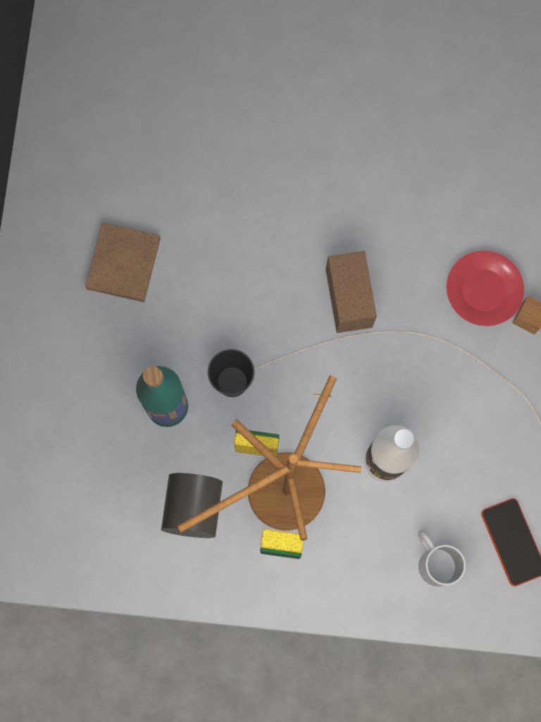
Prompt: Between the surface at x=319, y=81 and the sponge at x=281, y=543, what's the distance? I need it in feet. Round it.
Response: 3 ft

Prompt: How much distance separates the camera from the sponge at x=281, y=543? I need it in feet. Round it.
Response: 6 ft

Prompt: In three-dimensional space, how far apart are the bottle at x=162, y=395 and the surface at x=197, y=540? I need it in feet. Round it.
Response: 1 ft

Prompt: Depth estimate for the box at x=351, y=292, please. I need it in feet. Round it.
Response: 7 ft

